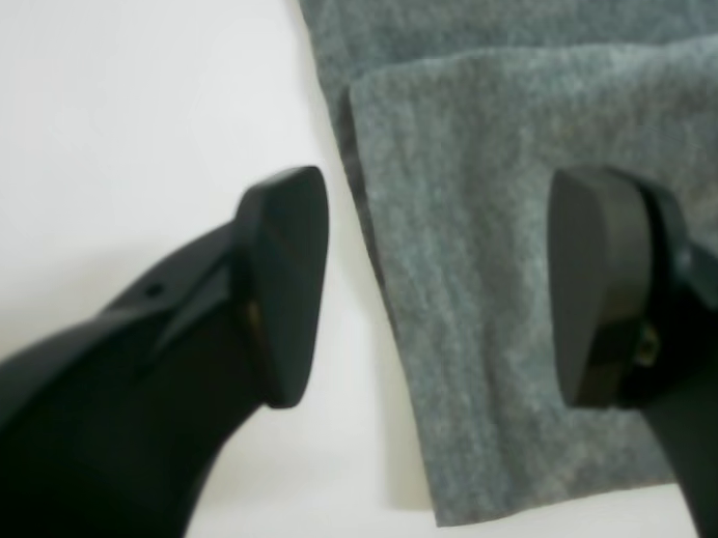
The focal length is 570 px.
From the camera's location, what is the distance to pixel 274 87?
19.8 cm

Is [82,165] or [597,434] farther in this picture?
[82,165]

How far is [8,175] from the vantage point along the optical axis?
10.10 inches

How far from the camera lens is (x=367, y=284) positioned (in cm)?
19.8

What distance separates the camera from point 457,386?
0.619 ft

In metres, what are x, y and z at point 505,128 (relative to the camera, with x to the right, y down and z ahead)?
(0.045, -0.043, 0.166)

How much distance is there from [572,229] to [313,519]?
0.179 meters

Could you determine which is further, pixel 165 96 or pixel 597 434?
pixel 165 96

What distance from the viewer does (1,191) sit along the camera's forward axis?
26.0 cm

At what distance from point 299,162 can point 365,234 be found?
0.035 meters

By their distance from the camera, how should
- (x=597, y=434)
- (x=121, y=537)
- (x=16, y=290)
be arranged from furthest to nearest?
(x=16, y=290)
(x=597, y=434)
(x=121, y=537)

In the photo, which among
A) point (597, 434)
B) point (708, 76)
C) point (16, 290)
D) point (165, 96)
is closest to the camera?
point (708, 76)

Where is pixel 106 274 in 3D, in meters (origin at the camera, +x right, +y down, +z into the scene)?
(-0.099, 0.001, 0.245)

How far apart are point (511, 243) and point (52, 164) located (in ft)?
0.612

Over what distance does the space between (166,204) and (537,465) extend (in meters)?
0.164

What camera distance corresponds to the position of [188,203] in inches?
8.76

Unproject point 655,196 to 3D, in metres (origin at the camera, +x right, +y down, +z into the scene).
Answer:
(0.043, -0.010, 0.076)

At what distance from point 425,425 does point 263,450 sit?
0.071 meters

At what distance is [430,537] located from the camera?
0.681ft

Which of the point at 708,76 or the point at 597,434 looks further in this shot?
the point at 597,434

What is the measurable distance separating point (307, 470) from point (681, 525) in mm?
133

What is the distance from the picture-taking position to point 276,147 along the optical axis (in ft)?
0.664

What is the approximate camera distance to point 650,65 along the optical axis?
148mm
